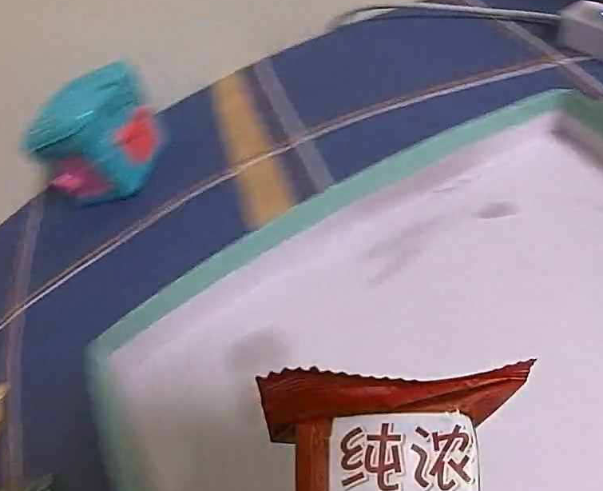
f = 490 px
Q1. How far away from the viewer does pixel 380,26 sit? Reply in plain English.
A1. Seen from the camera, pixel 380,26 lies at a depth of 41.2cm.

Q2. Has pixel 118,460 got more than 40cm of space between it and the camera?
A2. no

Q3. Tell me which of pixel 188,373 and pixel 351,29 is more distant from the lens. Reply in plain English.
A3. Of the two, pixel 188,373 and pixel 351,29, the farther is pixel 351,29.

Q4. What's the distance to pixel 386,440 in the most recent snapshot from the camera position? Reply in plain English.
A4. The distance from the camera to pixel 386,440 in the most recent snapshot comes out to 9.1cm.

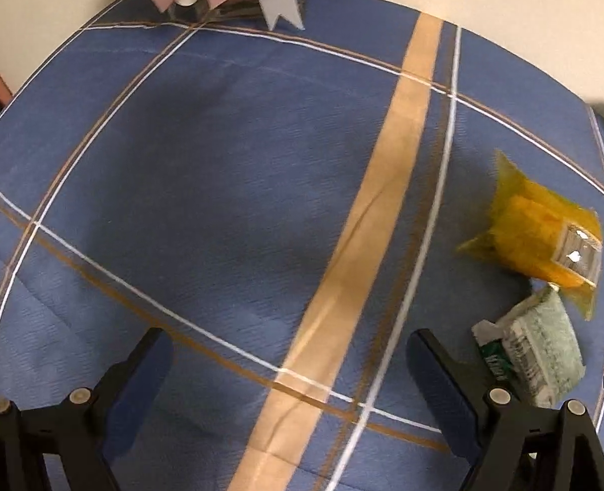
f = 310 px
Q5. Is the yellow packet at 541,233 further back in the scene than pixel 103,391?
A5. yes

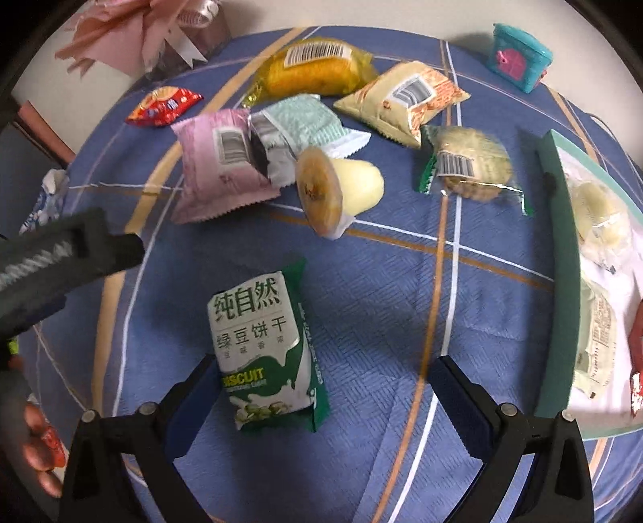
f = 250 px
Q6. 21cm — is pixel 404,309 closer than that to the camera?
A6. yes

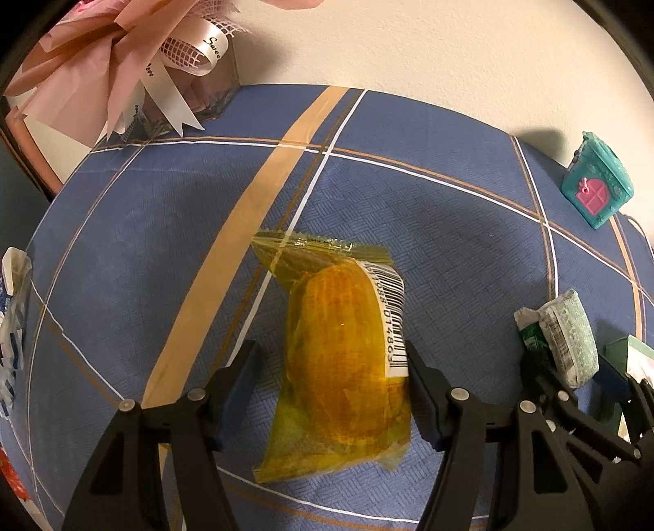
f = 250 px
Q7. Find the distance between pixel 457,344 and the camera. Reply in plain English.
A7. Pixel 457,344 appears at a camera distance of 12.0cm.

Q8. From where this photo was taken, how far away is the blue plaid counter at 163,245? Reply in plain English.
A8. The depth of the blue plaid counter at 163,245 is 15.0cm.

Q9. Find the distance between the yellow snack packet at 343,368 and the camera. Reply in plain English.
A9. The camera sees the yellow snack packet at 343,368 at a depth of 7.4cm.

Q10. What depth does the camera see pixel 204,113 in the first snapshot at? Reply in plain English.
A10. The distance between the lens and pixel 204,113 in the first snapshot is 40.2cm.

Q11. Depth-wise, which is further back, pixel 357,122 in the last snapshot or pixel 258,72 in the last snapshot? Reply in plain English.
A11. Looking at pixel 357,122 in the last snapshot and pixel 258,72 in the last snapshot, the one further back is pixel 258,72 in the last snapshot.

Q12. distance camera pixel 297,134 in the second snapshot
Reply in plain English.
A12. The range from the camera to pixel 297,134 in the second snapshot is 18.2cm.

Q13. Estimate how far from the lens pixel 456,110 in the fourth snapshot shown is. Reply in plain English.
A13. Pixel 456,110 in the fourth snapshot shown has a depth from the camera of 22.5cm.

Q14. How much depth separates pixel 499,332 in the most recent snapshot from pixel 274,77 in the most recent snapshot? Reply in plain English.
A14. The difference in camera distance, pixel 274,77 in the most recent snapshot minus pixel 499,332 in the most recent snapshot, is 12.9cm.

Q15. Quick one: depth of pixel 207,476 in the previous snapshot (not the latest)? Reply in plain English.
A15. Pixel 207,476 in the previous snapshot (not the latest) lies at roughly 10.3cm from the camera.

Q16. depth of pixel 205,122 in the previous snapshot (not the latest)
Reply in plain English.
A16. The distance from the camera to pixel 205,122 in the previous snapshot (not the latest) is 12.8cm.

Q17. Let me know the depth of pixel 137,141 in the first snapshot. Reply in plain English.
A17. The image puts pixel 137,141 in the first snapshot at a depth of 35.3cm.

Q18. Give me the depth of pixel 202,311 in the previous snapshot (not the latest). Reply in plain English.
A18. The distance between the lens and pixel 202,311 in the previous snapshot (not the latest) is 13.0cm.

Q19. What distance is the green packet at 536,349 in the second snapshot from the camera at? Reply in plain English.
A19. The green packet at 536,349 in the second snapshot appears at a camera distance of 11.6cm.

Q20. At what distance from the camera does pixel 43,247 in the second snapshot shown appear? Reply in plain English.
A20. Pixel 43,247 in the second snapshot shown is at a depth of 15.1cm.

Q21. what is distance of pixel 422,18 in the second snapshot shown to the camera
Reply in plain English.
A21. The distance between the lens and pixel 422,18 in the second snapshot shown is 25.0cm.

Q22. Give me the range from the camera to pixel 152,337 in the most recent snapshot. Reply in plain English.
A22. Relative to the camera, pixel 152,337 in the most recent snapshot sits at a depth of 12.3cm.

